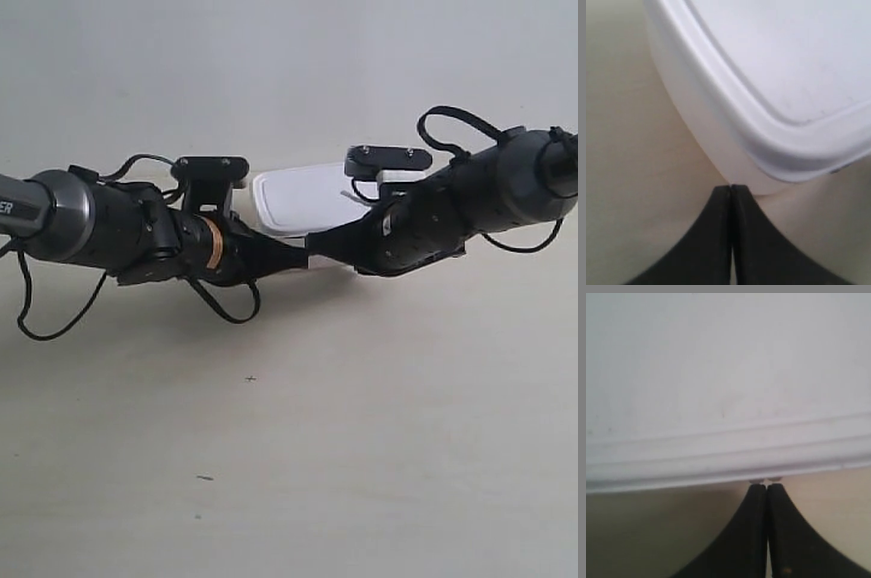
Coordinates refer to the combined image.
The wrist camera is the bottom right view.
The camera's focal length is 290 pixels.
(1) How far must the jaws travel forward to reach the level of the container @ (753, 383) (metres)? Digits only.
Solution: 0.056
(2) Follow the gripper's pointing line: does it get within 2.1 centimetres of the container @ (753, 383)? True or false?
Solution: false
